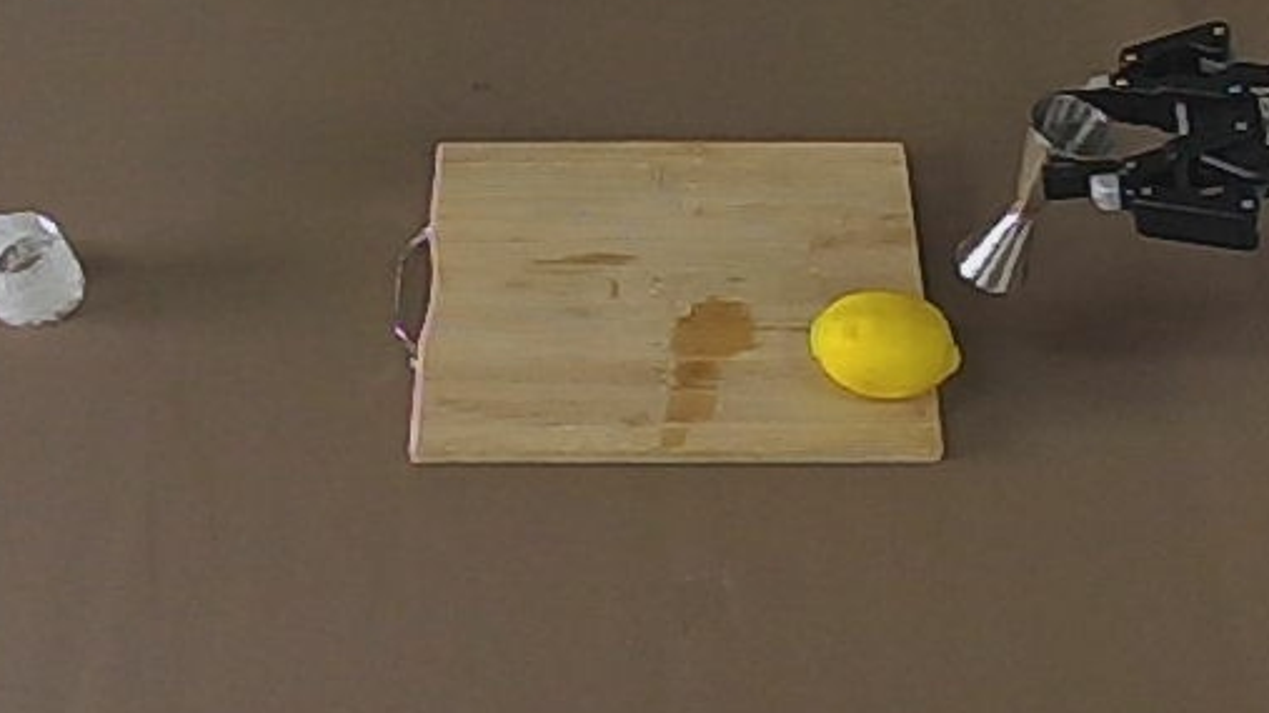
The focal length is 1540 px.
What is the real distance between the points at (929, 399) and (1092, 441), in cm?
10.8
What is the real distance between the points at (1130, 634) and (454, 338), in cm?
44.7
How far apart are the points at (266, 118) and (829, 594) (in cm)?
52.2
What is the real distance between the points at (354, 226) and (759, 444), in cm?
32.0
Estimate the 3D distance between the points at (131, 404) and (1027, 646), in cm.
56.9
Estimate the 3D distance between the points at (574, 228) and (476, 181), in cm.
7.9
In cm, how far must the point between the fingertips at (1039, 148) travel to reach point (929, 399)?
21.1
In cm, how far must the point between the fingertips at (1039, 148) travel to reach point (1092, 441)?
24.7
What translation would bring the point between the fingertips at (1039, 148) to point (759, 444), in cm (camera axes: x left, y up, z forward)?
13.9, -17.9, 13.2
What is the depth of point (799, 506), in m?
0.94
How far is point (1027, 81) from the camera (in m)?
1.14
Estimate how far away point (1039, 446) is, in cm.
96.6
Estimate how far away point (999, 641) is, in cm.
89.2
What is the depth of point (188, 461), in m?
0.95
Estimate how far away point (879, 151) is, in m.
1.08
